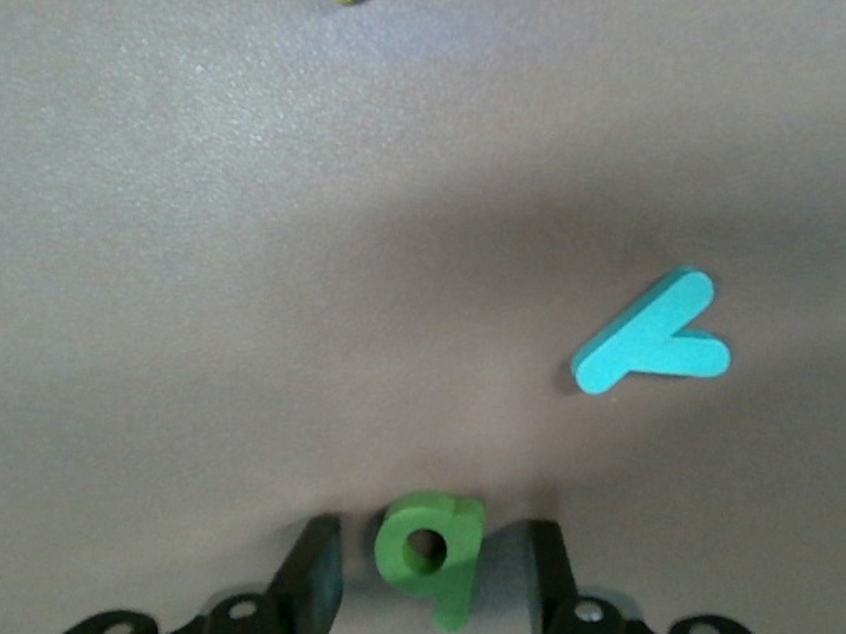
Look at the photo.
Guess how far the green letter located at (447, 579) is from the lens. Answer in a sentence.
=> It's about 14.9 centimetres away.
